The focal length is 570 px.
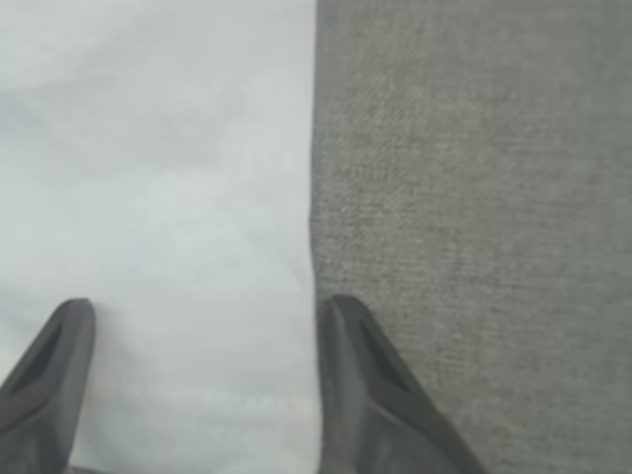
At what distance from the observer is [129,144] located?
110 mm

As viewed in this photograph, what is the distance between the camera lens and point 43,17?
109 millimetres

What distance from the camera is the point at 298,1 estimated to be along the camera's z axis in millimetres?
115

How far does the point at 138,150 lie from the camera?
11.0 centimetres

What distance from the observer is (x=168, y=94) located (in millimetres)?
112

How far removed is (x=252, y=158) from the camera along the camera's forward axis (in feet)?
0.368

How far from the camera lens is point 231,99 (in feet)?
0.372

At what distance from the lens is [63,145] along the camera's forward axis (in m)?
0.107

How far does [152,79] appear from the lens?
0.112 m
